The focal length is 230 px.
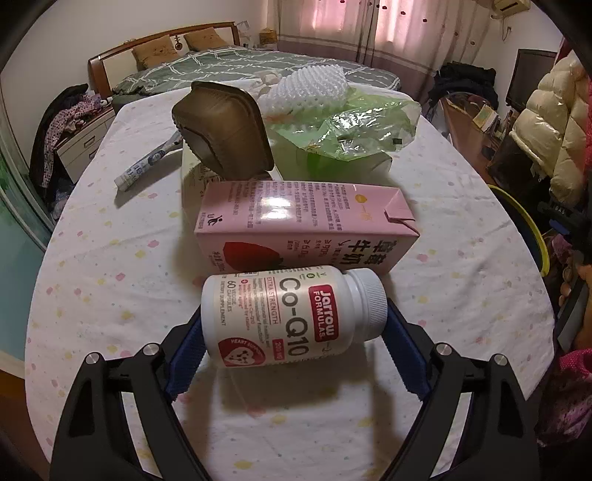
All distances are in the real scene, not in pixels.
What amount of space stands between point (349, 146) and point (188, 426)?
0.691 ft

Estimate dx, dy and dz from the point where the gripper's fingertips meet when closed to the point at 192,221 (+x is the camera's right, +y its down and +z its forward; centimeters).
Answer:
(-7.1, -5.1, 1.8)

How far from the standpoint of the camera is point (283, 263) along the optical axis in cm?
12.4

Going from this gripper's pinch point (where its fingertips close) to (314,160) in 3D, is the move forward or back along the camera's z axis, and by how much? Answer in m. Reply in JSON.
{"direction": "forward", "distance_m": 0.032}

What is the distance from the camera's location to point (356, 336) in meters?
0.10

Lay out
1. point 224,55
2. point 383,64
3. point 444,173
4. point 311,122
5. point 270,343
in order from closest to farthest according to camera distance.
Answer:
1. point 270,343
2. point 311,122
3. point 444,173
4. point 224,55
5. point 383,64

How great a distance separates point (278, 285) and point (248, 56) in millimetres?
2511

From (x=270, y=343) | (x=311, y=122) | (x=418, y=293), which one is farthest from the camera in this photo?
(x=311, y=122)

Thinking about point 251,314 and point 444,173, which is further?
point 444,173

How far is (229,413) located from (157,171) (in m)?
0.23

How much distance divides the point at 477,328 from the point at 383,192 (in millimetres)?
136

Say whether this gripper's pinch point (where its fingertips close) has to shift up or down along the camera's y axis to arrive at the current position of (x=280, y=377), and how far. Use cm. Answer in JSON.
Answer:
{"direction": "down", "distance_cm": 3.9}

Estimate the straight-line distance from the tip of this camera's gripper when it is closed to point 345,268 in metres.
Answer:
0.04

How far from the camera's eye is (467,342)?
0.12m

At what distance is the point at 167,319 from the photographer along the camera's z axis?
0.12m

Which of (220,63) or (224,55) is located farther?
(224,55)

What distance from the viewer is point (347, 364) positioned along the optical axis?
117 mm

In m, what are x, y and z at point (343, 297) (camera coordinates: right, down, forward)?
(0.021, 0.023, 0.093)

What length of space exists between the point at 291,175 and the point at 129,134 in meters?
0.30

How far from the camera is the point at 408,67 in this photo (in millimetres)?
1861

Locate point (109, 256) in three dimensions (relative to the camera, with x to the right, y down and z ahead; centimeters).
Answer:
(-15.3, 1.0, 14.3)

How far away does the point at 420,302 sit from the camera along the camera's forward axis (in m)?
0.14

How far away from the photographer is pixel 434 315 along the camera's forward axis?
13.6 cm

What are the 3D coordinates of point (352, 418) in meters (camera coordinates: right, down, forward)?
(0.033, 0.098, 0.097)

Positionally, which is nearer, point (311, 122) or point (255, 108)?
point (255, 108)

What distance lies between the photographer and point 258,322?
8.5 cm

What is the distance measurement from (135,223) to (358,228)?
0.588 ft
